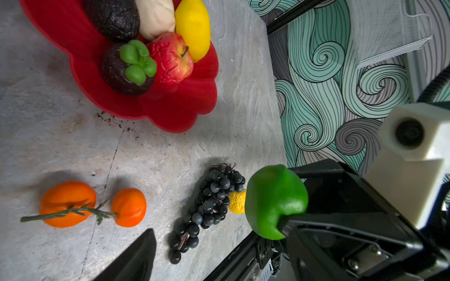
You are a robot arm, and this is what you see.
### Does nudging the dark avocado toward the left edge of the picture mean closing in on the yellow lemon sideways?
No.

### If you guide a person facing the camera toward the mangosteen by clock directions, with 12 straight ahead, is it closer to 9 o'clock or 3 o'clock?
3 o'clock.

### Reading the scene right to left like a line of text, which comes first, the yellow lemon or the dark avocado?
The yellow lemon.

